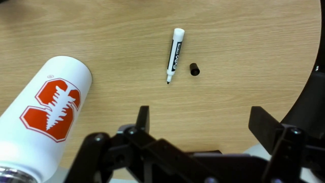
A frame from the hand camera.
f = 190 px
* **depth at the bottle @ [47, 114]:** 24.3 centimetres.
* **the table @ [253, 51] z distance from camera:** 37.2 centimetres.
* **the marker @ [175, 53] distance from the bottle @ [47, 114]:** 22.4 centimetres.
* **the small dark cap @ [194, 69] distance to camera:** 36.4 centimetres.
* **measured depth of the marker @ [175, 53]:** 34.4 centimetres.
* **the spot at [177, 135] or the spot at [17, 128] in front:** The spot at [17, 128].
